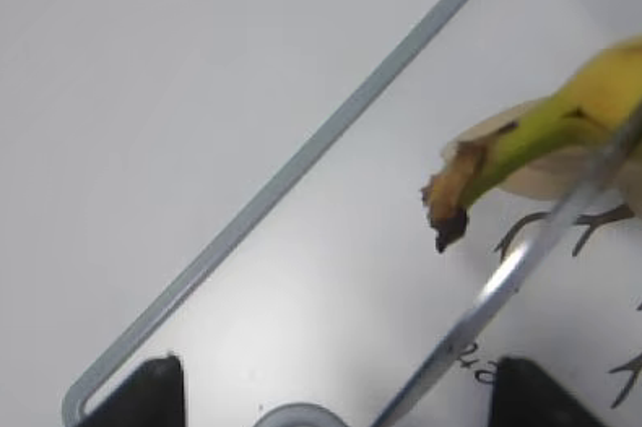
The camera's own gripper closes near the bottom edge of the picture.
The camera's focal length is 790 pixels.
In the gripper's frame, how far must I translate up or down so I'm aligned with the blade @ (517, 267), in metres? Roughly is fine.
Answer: down 0.05 m
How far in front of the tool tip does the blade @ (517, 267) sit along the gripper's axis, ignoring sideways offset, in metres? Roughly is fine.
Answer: around 0.15 m
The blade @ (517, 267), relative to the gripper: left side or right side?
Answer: right
